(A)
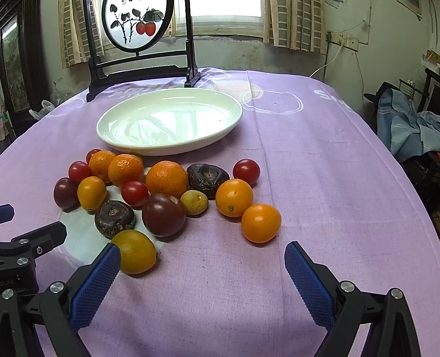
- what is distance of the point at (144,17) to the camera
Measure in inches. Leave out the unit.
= 16.4
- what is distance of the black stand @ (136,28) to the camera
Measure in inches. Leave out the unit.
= 17.7
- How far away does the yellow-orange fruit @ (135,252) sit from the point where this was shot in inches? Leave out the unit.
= 5.7
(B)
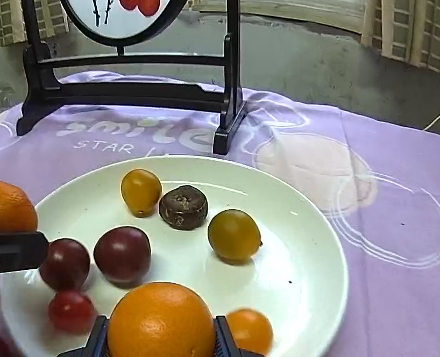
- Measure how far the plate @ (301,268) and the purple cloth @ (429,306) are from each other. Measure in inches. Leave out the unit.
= 4.8
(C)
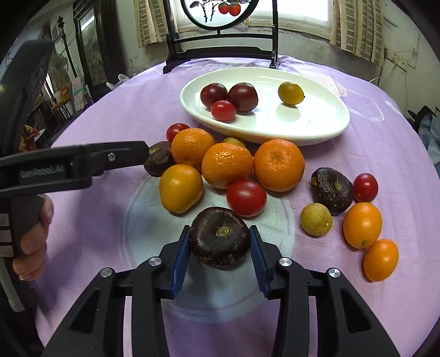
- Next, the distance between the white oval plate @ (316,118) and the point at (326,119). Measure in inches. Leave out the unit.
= 0.7
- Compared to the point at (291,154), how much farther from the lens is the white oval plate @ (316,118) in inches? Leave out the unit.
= 3.3
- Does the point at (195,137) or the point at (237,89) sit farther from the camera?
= point at (237,89)
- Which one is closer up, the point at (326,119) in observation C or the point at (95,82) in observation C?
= point at (326,119) in observation C
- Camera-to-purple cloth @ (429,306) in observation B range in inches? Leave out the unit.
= 8.8
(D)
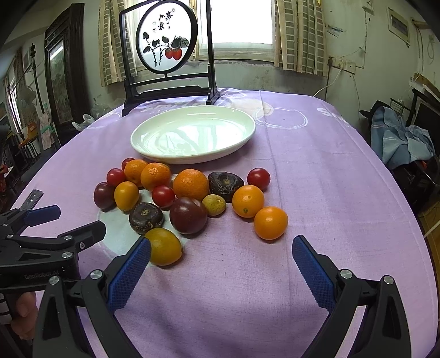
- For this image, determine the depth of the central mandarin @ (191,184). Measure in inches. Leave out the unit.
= 8.1
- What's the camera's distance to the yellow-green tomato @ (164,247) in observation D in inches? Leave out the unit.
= 5.9
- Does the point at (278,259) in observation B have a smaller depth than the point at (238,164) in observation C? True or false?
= false
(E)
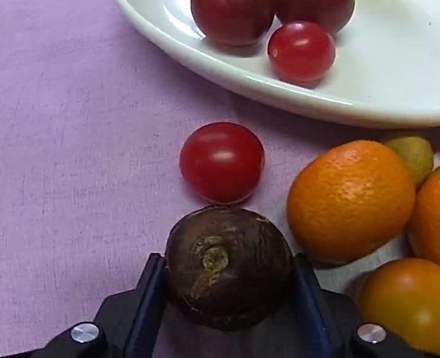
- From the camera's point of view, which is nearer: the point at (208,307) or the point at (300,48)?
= point at (208,307)
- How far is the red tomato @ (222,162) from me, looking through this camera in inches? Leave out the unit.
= 4.9
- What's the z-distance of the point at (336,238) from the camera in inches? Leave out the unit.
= 4.2
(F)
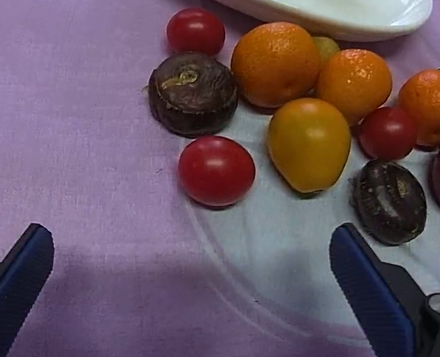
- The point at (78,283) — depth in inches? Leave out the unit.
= 5.1
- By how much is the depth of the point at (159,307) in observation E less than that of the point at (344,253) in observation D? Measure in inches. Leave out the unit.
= 1.7
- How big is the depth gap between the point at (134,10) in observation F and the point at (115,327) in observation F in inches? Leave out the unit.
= 3.0
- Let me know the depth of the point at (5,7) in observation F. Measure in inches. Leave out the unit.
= 7.1
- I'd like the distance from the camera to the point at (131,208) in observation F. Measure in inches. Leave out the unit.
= 5.8
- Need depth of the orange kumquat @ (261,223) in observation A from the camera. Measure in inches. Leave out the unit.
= 6.7
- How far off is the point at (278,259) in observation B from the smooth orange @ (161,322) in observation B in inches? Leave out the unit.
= 7.2
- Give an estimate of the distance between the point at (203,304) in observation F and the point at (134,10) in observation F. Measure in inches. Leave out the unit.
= 6.7
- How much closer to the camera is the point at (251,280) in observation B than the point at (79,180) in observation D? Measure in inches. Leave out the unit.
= 1.6
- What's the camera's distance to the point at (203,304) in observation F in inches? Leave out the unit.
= 5.3
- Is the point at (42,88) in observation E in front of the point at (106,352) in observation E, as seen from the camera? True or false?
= false
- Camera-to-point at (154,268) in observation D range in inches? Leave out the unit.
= 6.2
